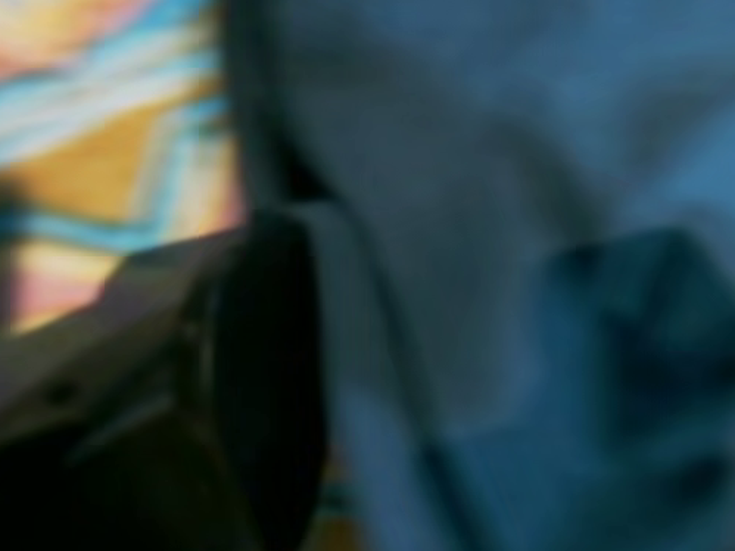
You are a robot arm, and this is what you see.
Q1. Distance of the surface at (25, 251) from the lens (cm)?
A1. 12.3

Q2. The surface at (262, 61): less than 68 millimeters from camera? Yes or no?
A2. no

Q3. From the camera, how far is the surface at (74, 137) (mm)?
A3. 124

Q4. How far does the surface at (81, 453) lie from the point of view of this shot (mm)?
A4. 74

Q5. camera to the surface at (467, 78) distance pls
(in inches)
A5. 5.4

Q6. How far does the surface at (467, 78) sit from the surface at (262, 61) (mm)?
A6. 32

